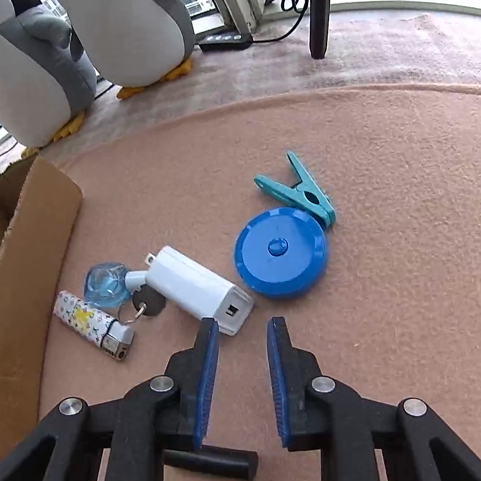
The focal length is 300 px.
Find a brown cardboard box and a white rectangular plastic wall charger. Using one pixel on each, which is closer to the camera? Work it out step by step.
Brown cardboard box: pixel (11, 247), depth: about 17.4 cm
White rectangular plastic wall charger: pixel (201, 292), depth: about 13.8 cm
Depths: 13.8 < 17.4
Answer: white rectangular plastic wall charger
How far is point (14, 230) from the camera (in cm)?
17.8
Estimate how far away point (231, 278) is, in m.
0.174
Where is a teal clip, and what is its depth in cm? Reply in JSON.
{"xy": [307, 197], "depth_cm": 17.0}
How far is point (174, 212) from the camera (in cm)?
21.0
